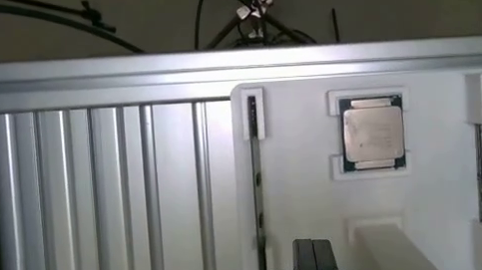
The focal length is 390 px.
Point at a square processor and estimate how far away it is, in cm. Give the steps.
Position in the image: (374, 120)
Edge pixels: (370, 97), (375, 168)
Apparent size = √((375 - 370)² + (168 - 97)²) = 71 px
True size ≈ 5.1 cm
Depth = focal length · true size / apparent size = 390 · 5.1 / 71 = 28.0 cm
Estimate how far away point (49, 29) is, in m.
1.121
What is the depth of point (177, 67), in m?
0.294
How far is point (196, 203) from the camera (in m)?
0.296
